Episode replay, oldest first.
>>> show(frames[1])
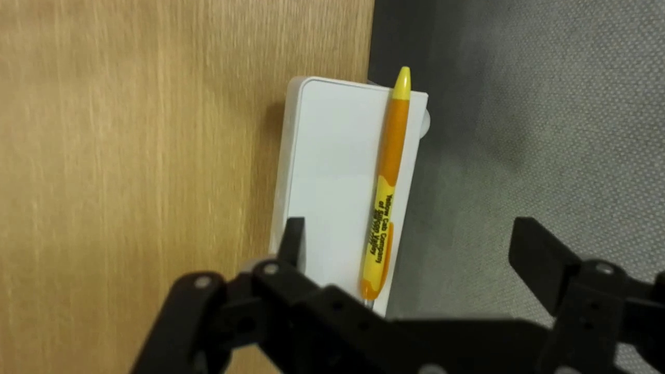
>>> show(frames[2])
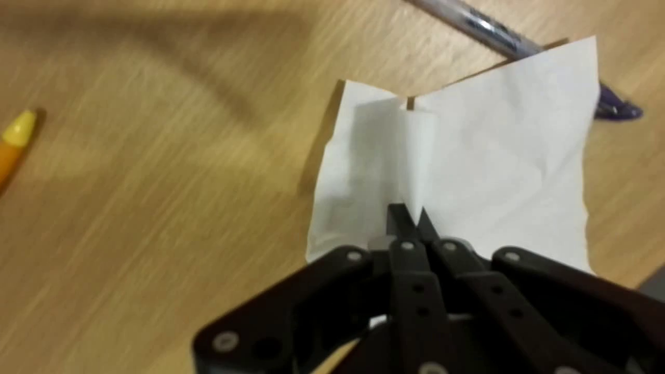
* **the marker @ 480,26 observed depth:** 16.7 centimetres
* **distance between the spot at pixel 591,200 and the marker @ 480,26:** 11.8 centimetres
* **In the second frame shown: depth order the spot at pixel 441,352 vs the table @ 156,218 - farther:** The table @ 156,218
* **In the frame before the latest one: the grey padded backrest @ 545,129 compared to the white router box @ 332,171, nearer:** The white router box
